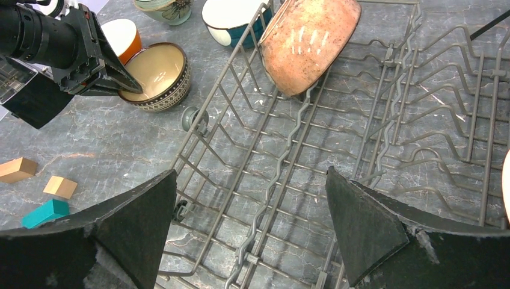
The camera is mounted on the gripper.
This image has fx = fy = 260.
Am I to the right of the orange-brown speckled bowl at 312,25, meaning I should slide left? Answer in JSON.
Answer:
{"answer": false}
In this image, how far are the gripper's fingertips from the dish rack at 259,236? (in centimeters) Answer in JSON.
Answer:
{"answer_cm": 16.0}
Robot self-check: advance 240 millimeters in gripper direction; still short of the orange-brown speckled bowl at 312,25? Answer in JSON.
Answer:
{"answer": false}
